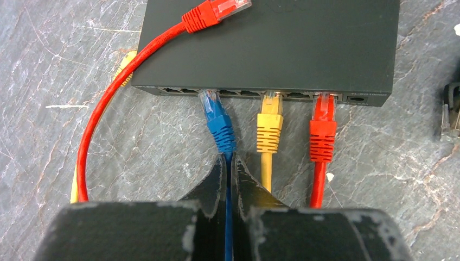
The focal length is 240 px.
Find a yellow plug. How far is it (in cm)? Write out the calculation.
Pixel: (269, 117)
Edge pixels: (257, 141), (278, 142)
Size in the image = √((278 - 257)² + (142 - 141)²) = 21 px
Actual size ≈ 1.2 cm
Distance = focal length · actual size / size in the image = 240 · 1.2 / 21 = 13.7 cm
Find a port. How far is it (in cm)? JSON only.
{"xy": [244, 92], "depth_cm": 14.5}
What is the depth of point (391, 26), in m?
0.109
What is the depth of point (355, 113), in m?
0.130
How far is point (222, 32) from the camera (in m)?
0.142
